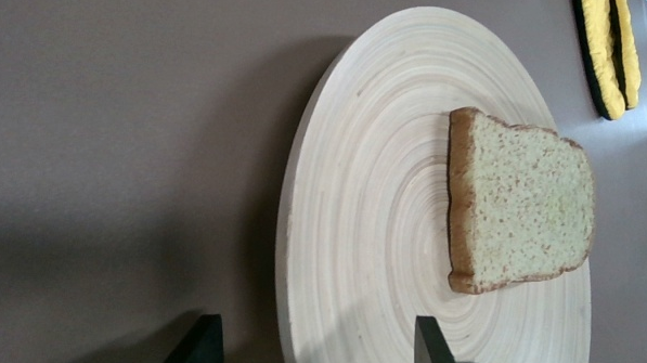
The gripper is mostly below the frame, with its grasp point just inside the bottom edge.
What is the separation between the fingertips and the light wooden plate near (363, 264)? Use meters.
The gap between the jaw tips and the light wooden plate near (363, 264) is about 0.054 m.
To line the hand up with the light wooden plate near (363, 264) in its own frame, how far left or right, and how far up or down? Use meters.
Aligning the claw with the light wooden plate near (363, 264) in gripper coordinates takes 0.020 m to the right and 0.021 m up.
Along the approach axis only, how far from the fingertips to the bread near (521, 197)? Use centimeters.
Along the tool axis, the bread near (521, 197) sits beyond the tool tip by 13.0 cm.
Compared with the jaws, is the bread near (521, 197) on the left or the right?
To line up with the bread near (521, 197), the gripper must shift right.
